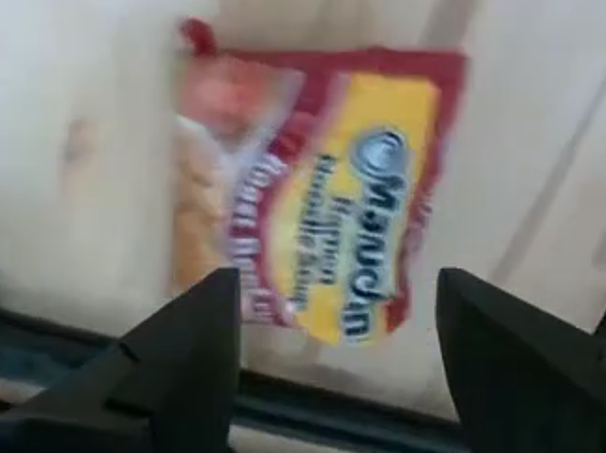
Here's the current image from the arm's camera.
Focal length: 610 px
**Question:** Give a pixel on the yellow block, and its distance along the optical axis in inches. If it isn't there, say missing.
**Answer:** missing

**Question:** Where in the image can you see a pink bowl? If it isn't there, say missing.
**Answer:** missing

